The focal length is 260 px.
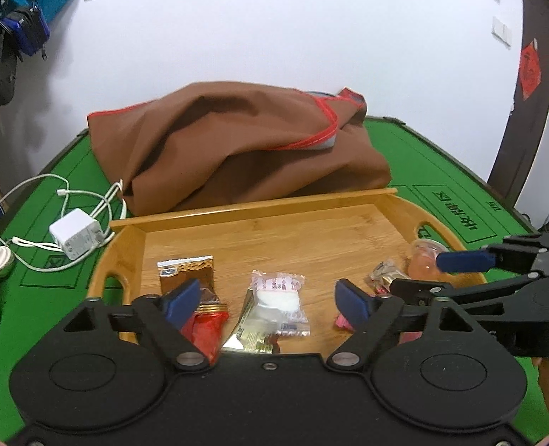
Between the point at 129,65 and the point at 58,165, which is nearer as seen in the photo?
the point at 58,165

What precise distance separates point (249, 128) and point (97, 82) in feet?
2.026

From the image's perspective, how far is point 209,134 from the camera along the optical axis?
0.896 ft

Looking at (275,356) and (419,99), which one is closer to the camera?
(275,356)

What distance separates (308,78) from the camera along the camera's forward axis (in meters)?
0.681

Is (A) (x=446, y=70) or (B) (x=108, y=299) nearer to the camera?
(B) (x=108, y=299)

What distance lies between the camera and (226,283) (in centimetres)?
23.8

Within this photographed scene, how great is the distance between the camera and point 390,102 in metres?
0.765

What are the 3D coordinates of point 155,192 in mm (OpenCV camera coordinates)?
(-131, -33, 271)

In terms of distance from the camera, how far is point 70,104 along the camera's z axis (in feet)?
1.825

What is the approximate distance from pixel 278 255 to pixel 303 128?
161 mm

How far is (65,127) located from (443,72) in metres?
1.305

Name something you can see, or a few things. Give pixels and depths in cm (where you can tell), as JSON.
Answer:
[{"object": "brown bar", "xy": [188, 275]}, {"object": "white candy packet", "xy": [278, 301], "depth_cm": 19.3}, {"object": "gold-and-silver wrapper", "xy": [252, 335], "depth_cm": 17.7}, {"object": "red wrapper", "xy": [207, 330], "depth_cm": 16.9}, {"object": "bamboo tray", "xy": [257, 214], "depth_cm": 31.1}]

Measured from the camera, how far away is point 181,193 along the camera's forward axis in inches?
10.85

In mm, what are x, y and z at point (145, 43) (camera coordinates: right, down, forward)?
(-343, -478, 525)

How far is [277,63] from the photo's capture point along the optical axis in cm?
63.9

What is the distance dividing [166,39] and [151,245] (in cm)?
59.5

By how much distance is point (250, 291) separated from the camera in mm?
210
